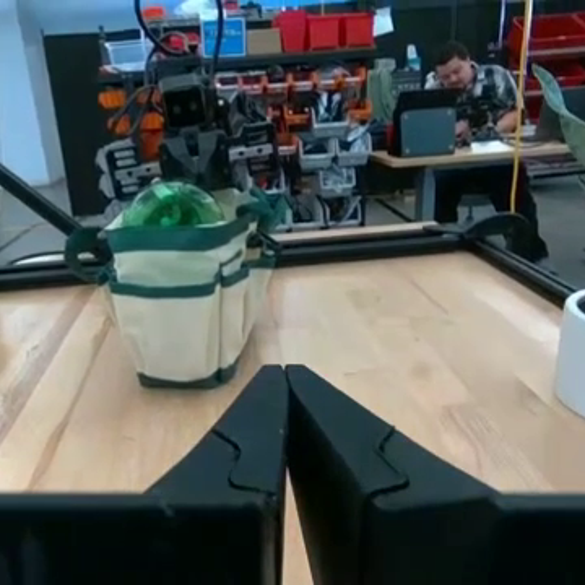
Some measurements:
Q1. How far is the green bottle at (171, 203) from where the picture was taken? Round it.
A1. The camera is 0.43 m from the green bottle at (171, 203).

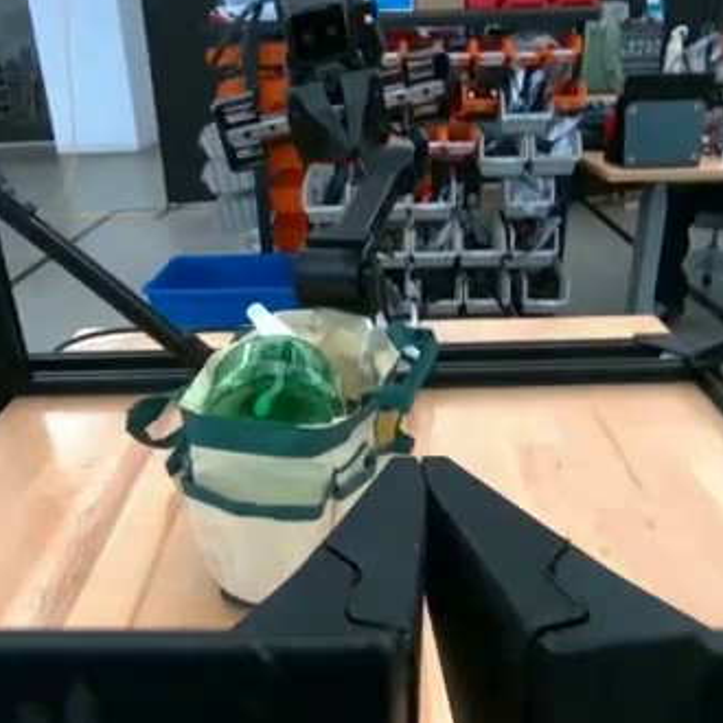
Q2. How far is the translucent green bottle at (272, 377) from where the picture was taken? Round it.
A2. The camera is 0.43 m from the translucent green bottle at (272, 377).

